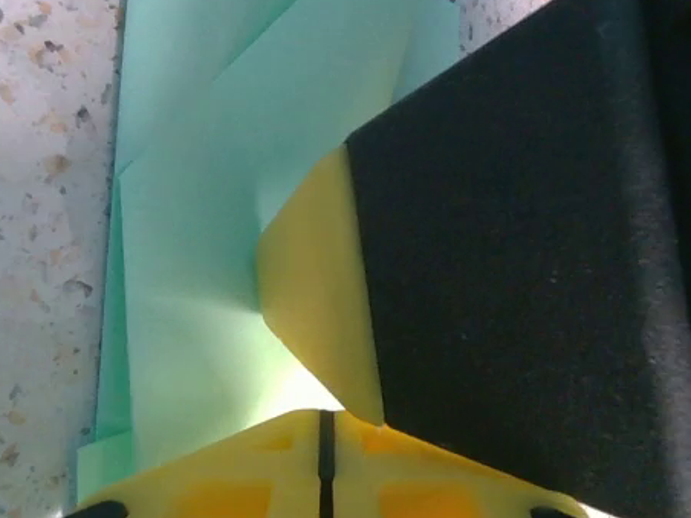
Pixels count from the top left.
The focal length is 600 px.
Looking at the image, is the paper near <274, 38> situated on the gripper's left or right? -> left
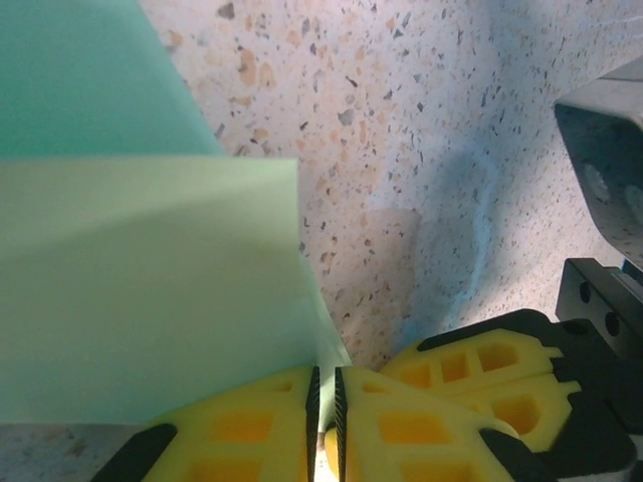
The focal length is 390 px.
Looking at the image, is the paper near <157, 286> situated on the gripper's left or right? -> left
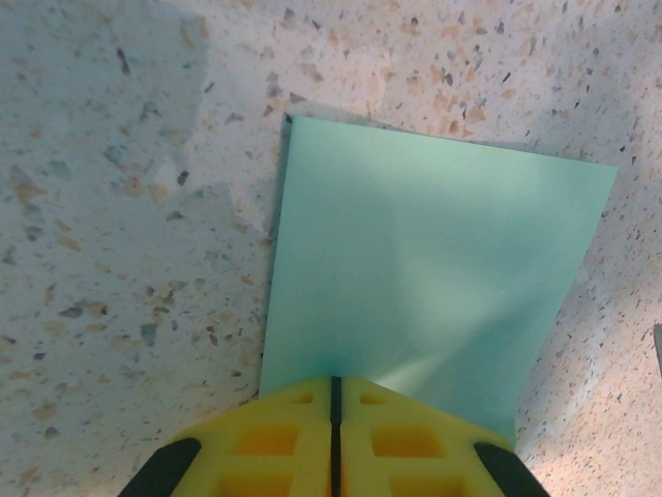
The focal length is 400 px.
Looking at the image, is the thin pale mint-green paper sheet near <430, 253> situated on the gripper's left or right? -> right
